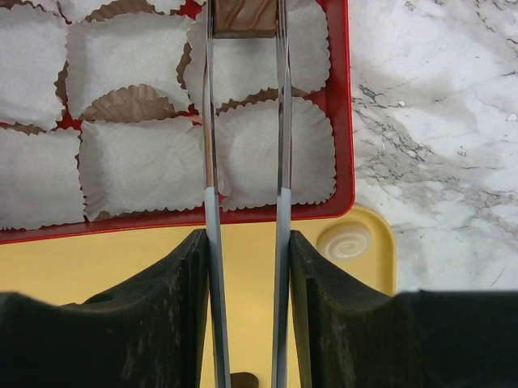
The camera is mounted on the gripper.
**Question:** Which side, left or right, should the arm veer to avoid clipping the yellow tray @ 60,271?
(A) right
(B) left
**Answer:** (A) right

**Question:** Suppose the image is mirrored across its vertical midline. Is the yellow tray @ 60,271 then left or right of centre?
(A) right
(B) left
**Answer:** (A) right

